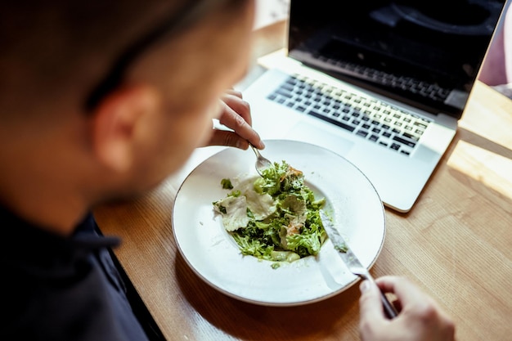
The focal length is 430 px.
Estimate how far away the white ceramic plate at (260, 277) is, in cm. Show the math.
Edge pixels: (172, 222), (384, 222)
Physical span ≈ 36.8 cm
Apparent span = 384 − 172 = 212 px
Distance = focal length × physical span ÷ apparent span = 430 × 36.8 ÷ 212 = 74.6 cm
